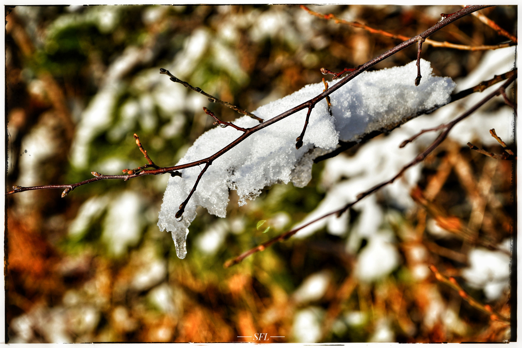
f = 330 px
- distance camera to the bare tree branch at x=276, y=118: 11.2 centimetres.
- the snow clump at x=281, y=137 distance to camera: 13.8 centimetres.
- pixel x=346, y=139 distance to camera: 14.7 centimetres.
